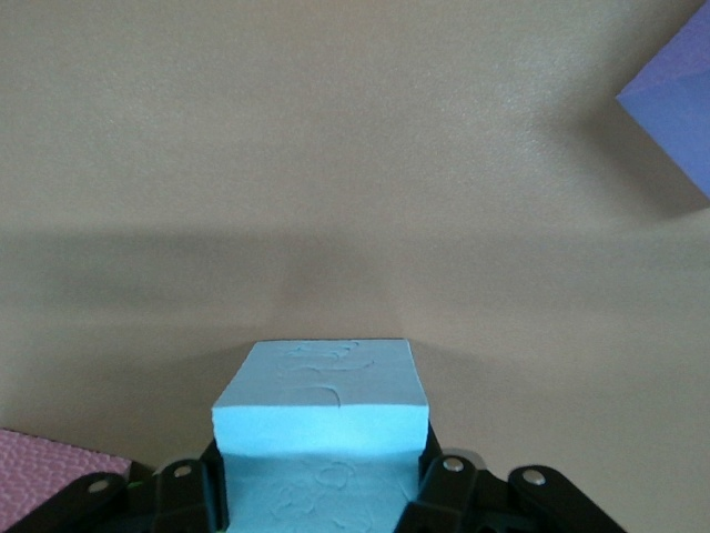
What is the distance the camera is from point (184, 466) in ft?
0.371

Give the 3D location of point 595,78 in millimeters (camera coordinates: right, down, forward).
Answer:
(88, -70, 157)

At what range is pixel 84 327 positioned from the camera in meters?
0.176

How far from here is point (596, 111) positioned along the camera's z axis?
15.9cm

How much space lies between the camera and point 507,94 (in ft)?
0.520

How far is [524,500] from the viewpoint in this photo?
3.91 inches

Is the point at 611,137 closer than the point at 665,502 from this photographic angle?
Yes

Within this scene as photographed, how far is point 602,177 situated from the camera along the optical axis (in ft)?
0.537

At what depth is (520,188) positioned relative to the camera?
16.5 centimetres

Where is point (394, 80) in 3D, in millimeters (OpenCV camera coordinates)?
(14, -69, 158)

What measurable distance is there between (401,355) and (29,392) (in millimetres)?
160

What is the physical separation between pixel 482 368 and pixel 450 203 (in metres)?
0.069

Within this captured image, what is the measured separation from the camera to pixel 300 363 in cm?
14.7

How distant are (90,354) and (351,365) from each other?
0.377 feet

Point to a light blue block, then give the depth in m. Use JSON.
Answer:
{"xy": [321, 416], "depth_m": 0.114}

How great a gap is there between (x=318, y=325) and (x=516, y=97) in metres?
0.116

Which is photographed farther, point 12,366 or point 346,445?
point 12,366

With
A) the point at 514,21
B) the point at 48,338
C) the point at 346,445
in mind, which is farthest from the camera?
the point at 48,338
